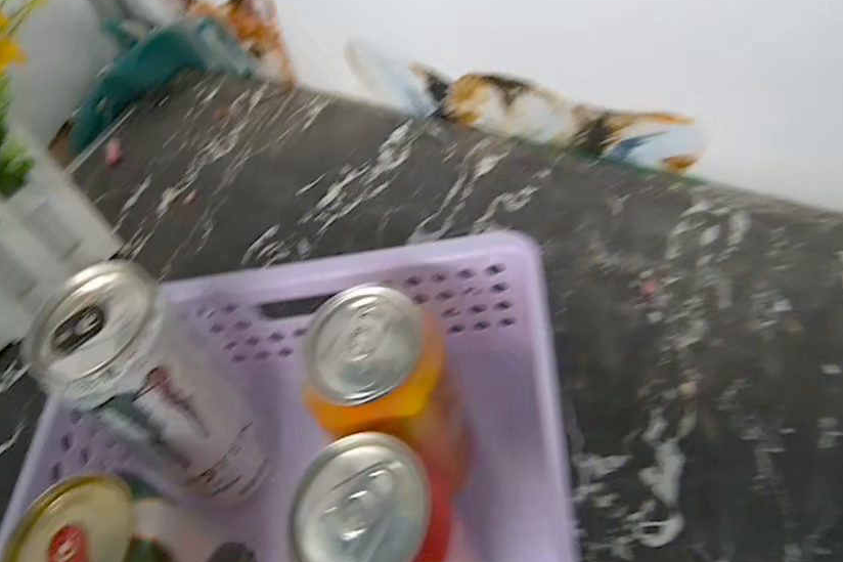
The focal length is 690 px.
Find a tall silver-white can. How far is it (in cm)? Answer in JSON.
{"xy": [118, 357], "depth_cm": 28.6}
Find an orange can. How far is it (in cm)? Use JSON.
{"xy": [370, 353], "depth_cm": 29.6}
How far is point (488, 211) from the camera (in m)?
0.486
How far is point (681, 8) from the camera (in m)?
0.419
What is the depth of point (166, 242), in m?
0.526
